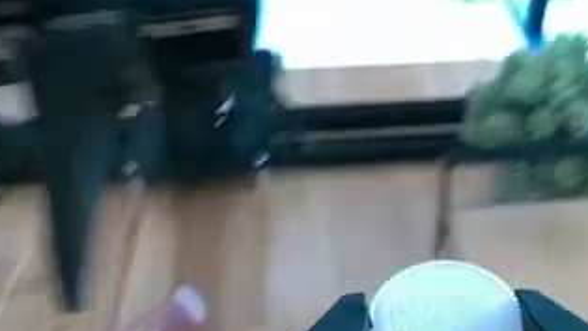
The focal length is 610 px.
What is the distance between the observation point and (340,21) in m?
2.640

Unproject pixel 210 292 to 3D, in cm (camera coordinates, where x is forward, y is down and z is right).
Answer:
(44.2, 9.2, -5.8)

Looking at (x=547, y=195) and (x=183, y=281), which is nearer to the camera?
(x=547, y=195)

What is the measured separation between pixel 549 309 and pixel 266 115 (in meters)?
0.476

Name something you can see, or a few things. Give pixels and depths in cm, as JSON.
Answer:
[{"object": "plant", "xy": [572, 101], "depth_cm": 37.9}]

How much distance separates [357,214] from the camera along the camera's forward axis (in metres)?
0.493

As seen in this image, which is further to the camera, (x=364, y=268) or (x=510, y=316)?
(x=364, y=268)

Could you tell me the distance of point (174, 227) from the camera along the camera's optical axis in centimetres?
50.0

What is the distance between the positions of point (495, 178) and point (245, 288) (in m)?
0.224

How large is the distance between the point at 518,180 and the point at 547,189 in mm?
43

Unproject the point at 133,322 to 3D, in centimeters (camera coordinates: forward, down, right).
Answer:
(42.8, 10.8, -10.8)

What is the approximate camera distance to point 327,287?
436 millimetres

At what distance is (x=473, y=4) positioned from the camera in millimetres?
2716

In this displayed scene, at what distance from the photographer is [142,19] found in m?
0.186

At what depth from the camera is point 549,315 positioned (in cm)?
8.8

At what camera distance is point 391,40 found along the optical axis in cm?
248.3

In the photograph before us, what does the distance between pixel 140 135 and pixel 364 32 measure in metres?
2.098
